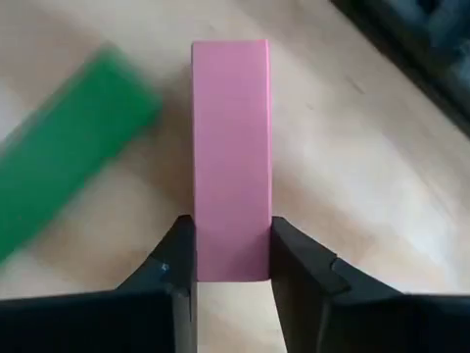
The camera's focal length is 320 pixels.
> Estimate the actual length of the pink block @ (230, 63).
7.5 centimeters
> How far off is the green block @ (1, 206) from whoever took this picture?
10.2 centimeters
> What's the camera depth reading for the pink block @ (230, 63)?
10.1 centimeters
